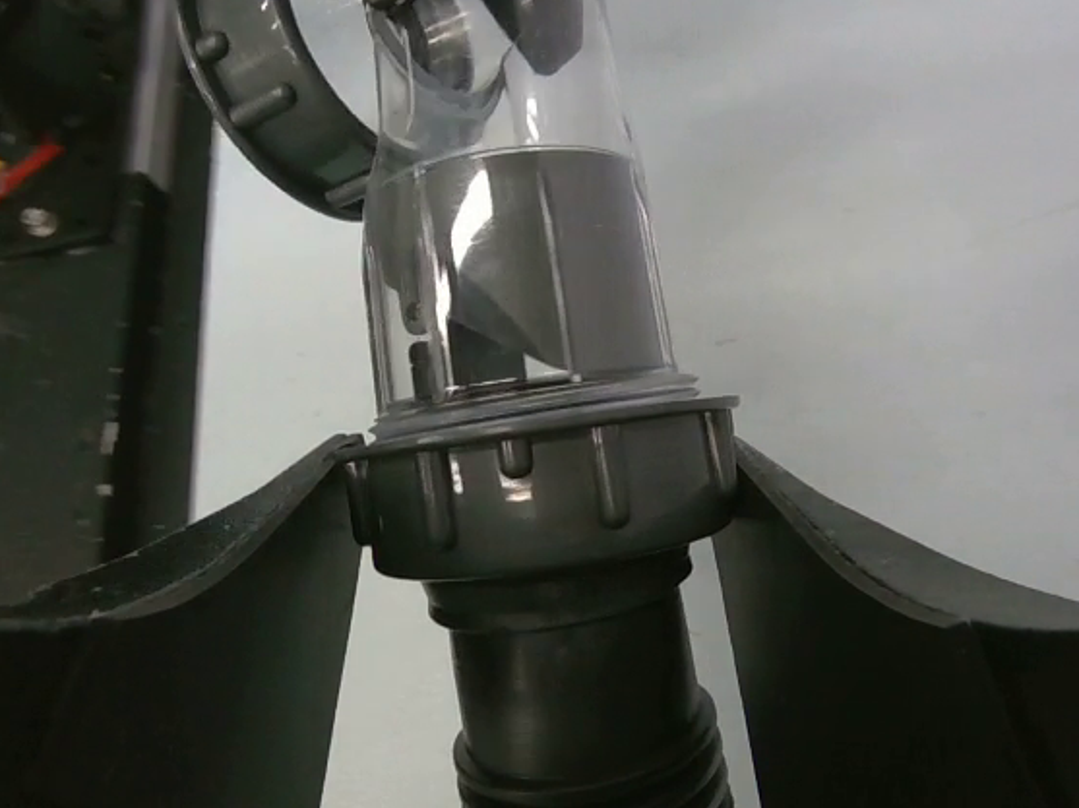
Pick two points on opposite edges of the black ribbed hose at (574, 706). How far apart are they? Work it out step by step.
Actual size ~ 3.9 cm
Edges: (463, 724), (700, 687)
Apparent size = sqrt((700 - 463)**2 + (724 - 687)**2) = 240 px
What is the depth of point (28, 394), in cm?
35.3
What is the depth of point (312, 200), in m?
0.156
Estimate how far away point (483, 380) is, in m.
0.118
